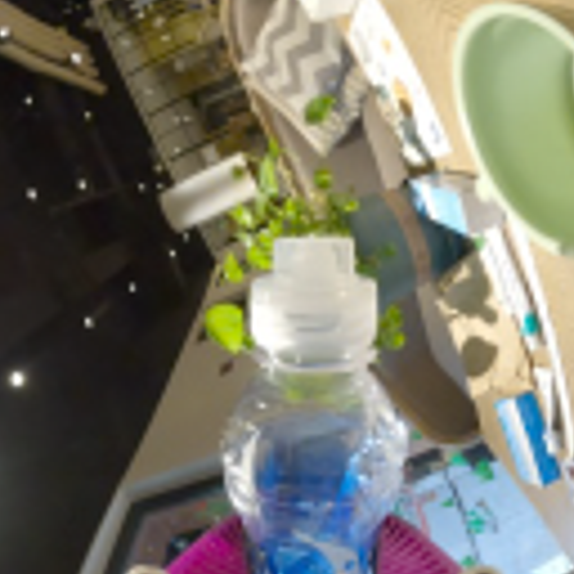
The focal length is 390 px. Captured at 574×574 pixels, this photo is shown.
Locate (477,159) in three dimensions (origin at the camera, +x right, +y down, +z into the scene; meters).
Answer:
(0.084, -0.062, 0.156)

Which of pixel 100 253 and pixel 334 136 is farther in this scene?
pixel 100 253

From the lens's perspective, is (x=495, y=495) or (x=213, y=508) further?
(x=213, y=508)

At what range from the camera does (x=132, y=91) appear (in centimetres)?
543.1

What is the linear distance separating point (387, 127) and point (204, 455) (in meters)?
1.778

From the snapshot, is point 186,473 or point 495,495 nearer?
point 495,495

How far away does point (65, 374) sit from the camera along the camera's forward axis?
285.5 centimetres

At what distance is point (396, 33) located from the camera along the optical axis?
31.9 centimetres

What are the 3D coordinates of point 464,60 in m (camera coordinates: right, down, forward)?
(0.069, -0.100, 0.131)

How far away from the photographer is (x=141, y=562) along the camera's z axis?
144.3 cm

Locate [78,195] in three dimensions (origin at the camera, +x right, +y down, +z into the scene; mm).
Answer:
(-2360, -1145, 3922)

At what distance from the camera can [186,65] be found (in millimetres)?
5557

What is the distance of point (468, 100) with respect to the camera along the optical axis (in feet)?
0.480

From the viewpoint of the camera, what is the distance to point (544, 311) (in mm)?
274

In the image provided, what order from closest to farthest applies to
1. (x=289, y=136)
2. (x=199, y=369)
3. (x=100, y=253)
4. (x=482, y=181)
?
(x=482, y=181) < (x=289, y=136) < (x=199, y=369) < (x=100, y=253)

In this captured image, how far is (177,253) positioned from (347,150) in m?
4.755

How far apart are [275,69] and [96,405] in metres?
3.003

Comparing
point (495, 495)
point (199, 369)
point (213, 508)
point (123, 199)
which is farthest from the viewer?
point (123, 199)

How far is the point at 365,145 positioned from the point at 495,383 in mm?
1160

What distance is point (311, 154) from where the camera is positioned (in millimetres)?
1406

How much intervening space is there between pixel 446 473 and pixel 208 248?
5.748 m

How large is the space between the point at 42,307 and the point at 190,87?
173.83 inches

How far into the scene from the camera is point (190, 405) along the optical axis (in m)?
2.636
